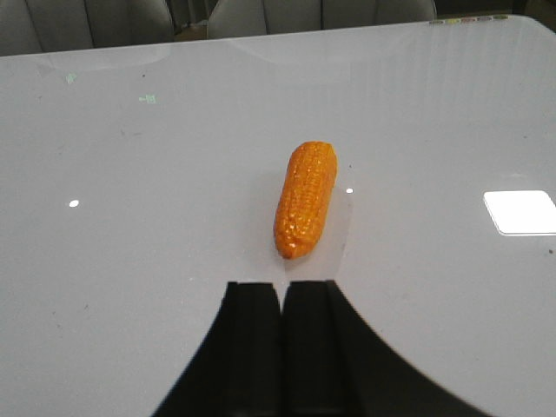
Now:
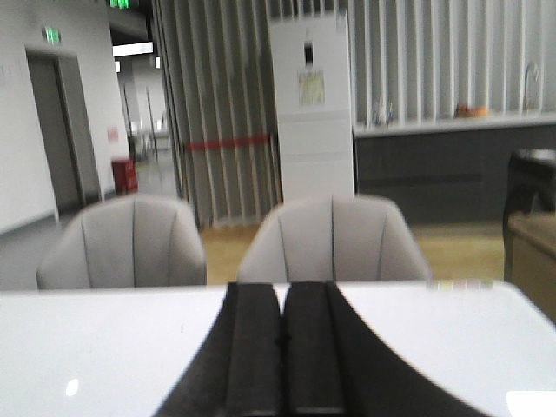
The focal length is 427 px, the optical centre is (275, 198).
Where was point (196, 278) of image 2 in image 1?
[163, 39]
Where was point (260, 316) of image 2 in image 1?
on the gripper
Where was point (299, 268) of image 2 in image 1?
[281, 21]
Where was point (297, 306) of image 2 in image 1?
on the gripper
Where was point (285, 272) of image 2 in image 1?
[265, 26]
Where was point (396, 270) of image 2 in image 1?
[395, 11]
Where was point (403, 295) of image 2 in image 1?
[402, 31]
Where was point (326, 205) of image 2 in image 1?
out of view
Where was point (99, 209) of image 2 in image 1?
out of view
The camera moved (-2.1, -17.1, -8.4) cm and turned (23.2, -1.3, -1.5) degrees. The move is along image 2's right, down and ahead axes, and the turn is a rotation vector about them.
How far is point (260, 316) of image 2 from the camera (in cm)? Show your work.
Same point in image 1: it moves with the camera, so can't triangulate
Depth ≈ 9.2 cm
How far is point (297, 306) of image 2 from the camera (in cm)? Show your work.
Same point in image 1: it moves with the camera, so can't triangulate
Depth ≈ 10.0 cm
